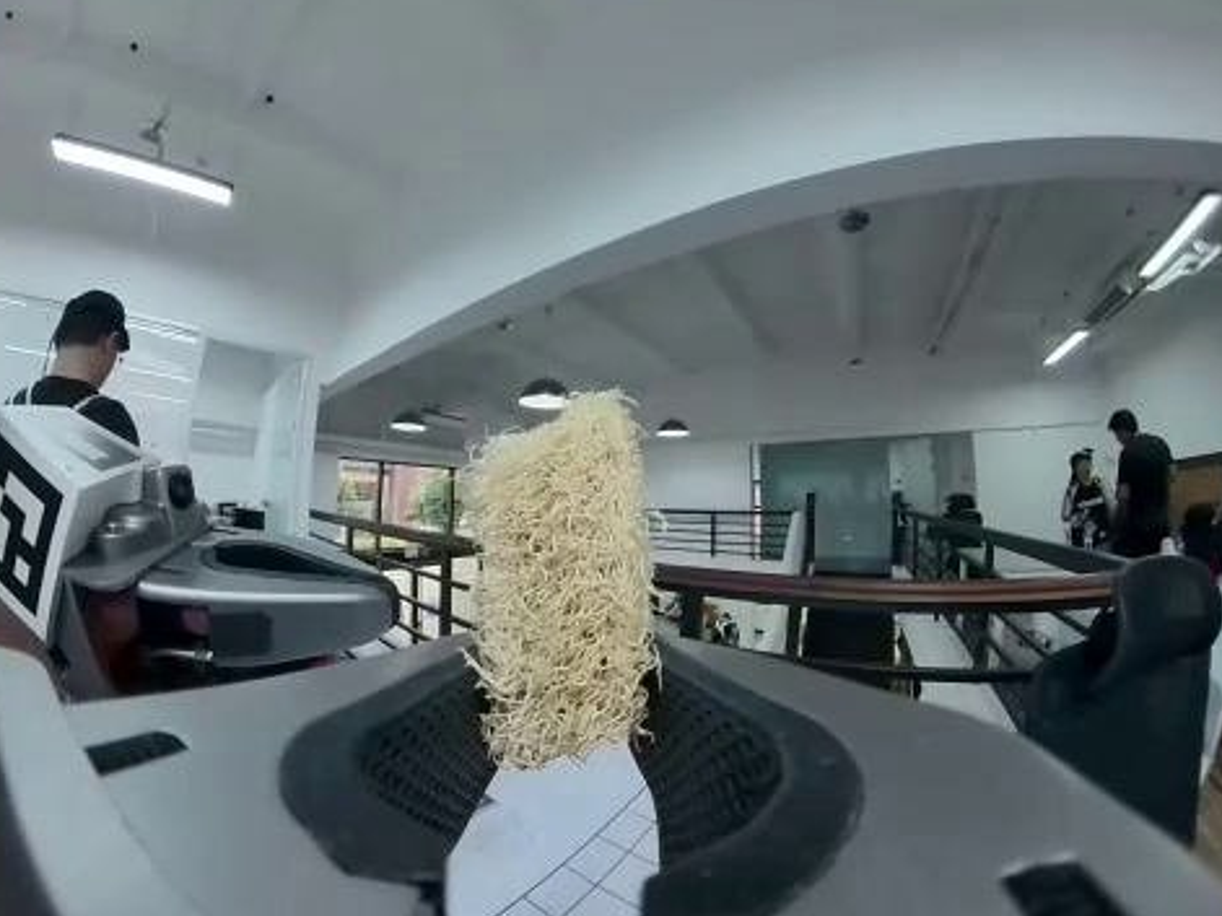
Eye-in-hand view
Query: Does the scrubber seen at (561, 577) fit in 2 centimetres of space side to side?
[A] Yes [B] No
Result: B
